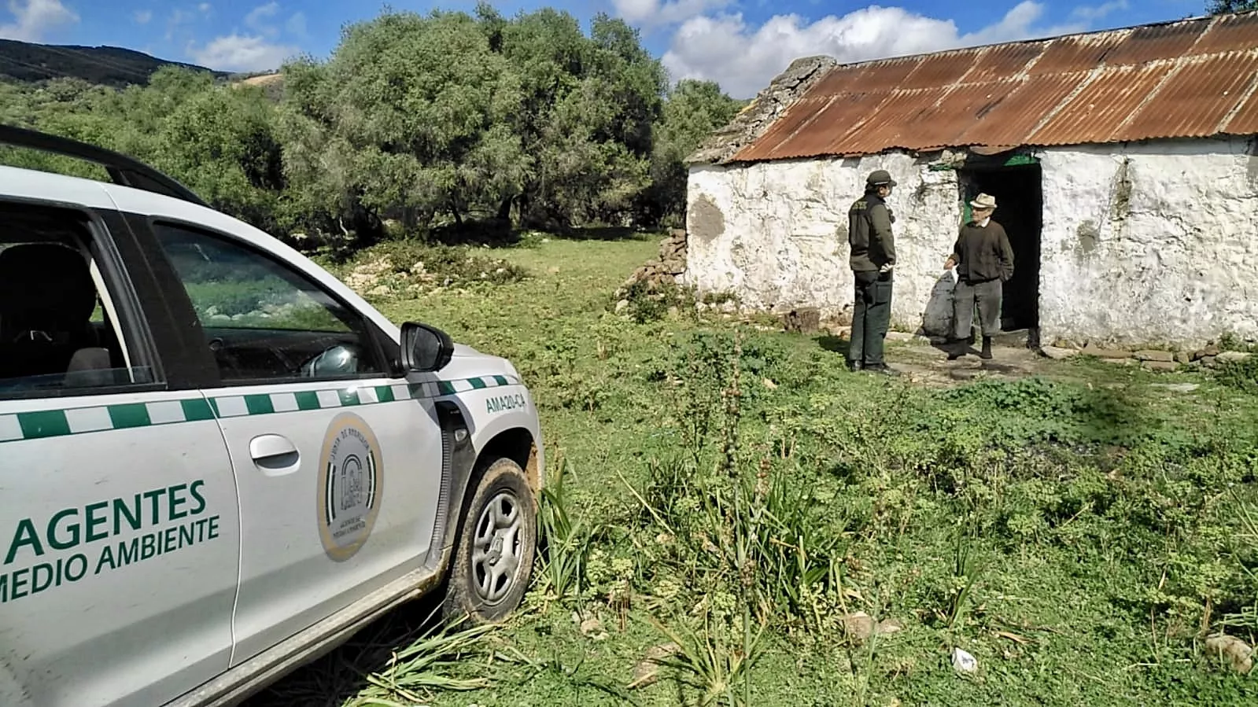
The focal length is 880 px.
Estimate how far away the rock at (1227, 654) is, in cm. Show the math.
Opposite edges: (1206, 636), (1253, 666)
Actual size ≈ 20.8 cm
Size in pixels = √((1253 - 1206)² + (666 - 636)²) = 56 px
Distance from the camera = focal length × actual size / size in pixels = 880 × 20.8 / 56 = 326.9 cm
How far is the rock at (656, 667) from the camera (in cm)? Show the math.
Opposite edges: (672, 642), (630, 689)
Actual size ≈ 24.6 cm
Size in pixels = √((672 - 630)² + (689 - 642)²) = 63 px
Distance from the camera = focal length × actual size / size in pixels = 880 × 24.6 / 63 = 343.6 cm
